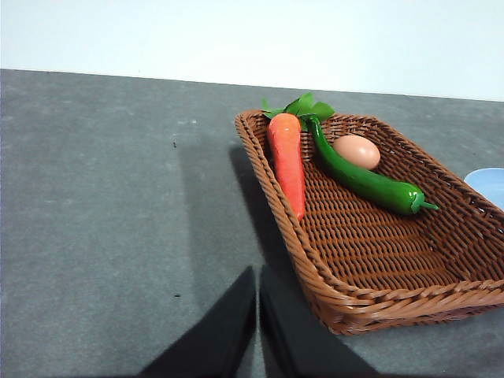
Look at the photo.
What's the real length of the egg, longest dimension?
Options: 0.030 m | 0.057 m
0.057 m
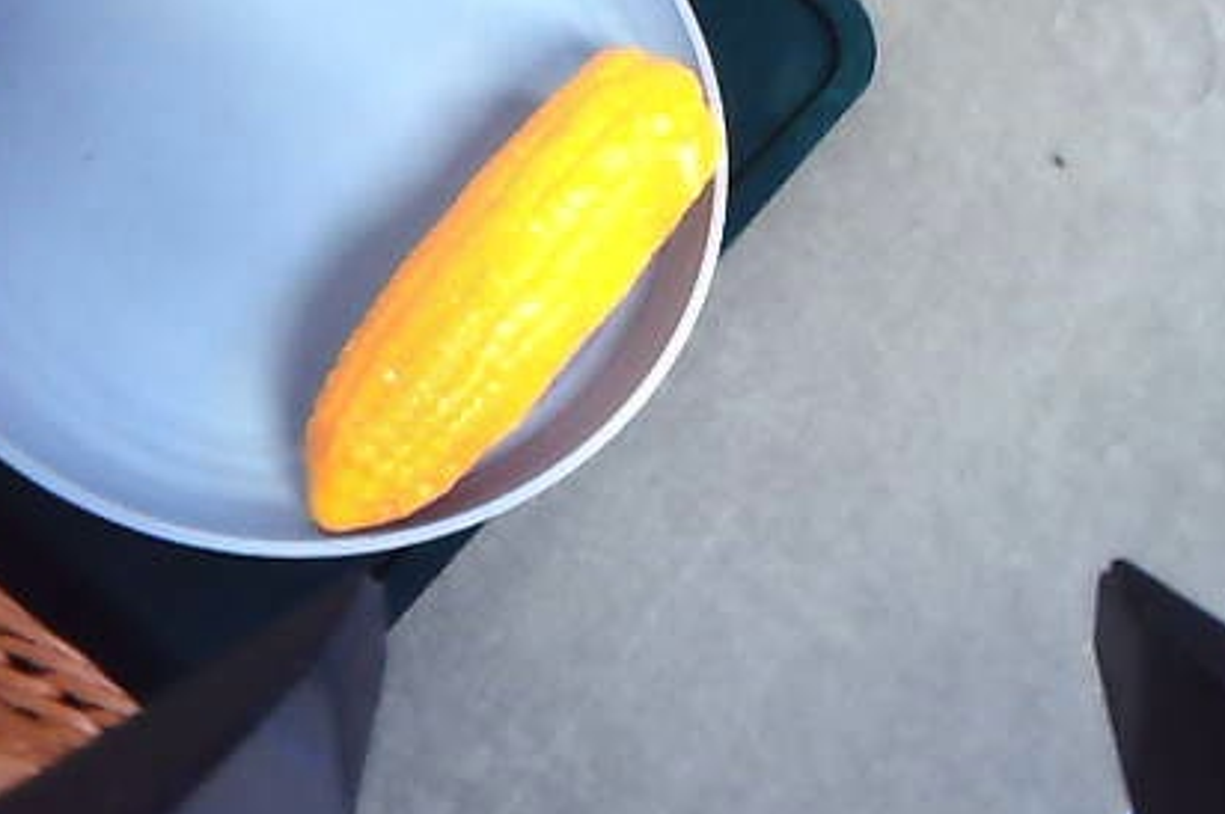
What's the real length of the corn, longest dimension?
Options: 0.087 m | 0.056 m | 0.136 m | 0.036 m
0.136 m
